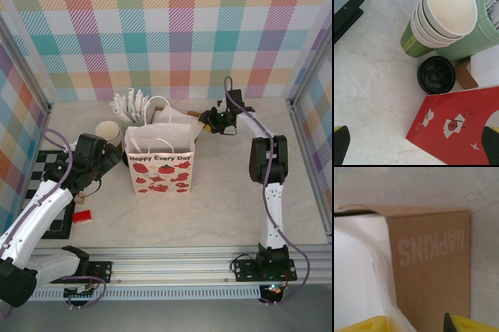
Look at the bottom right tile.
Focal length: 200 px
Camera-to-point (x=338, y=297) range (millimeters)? Point (x=338, y=297) sits about 182 millimetres away.
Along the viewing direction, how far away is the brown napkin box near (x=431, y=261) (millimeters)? Maybe 98 millimetres.
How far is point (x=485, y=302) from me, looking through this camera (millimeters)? It's roughly 122 millimetres from the lens.
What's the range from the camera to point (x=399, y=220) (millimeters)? That's 84 millimetres.
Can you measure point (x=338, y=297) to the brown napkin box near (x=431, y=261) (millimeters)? Approximately 122 millimetres.
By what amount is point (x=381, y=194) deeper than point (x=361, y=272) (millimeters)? About 42 millimetres further away.
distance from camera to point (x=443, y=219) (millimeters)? About 102 millimetres.
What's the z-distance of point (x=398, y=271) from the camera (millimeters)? Estimated at 83 millimetres.
